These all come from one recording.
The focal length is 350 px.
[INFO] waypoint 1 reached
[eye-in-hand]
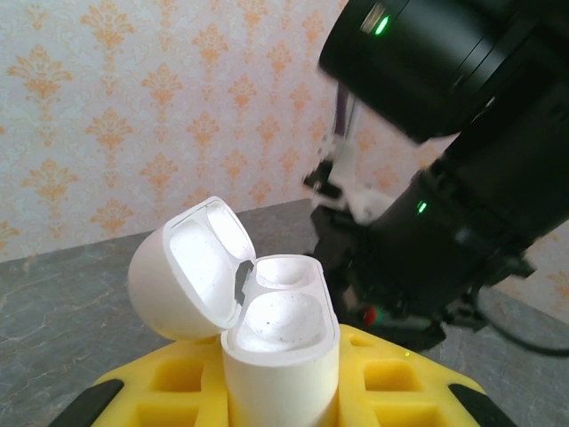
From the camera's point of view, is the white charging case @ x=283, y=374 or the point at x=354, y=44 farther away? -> point at x=354, y=44
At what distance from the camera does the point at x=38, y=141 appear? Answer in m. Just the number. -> 0.404
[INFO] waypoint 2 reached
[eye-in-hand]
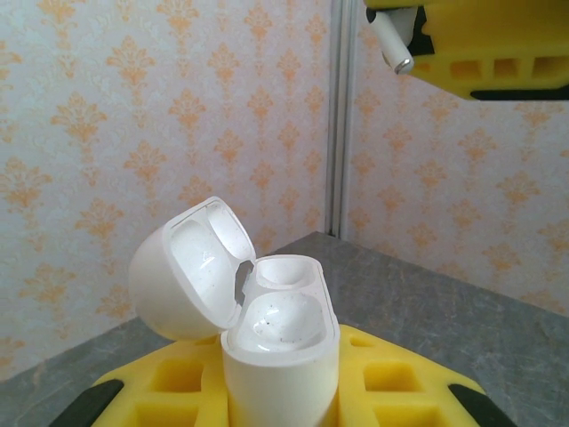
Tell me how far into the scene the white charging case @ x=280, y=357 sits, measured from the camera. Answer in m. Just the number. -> 0.054
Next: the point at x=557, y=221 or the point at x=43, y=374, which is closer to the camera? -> point at x=43, y=374
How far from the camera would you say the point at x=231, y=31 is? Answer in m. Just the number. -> 0.516
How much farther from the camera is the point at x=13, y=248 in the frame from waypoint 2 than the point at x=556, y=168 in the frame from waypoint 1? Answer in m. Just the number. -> 0.258
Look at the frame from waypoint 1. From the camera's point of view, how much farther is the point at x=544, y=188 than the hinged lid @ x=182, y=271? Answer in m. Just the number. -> 0.073
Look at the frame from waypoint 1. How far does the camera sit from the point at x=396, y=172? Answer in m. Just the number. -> 0.722
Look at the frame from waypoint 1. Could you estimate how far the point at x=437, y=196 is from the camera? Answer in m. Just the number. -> 0.152
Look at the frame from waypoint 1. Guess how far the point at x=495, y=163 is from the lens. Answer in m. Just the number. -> 0.136
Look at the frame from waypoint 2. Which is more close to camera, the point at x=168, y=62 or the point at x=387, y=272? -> point at x=168, y=62
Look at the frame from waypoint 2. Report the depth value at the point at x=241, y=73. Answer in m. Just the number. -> 0.546
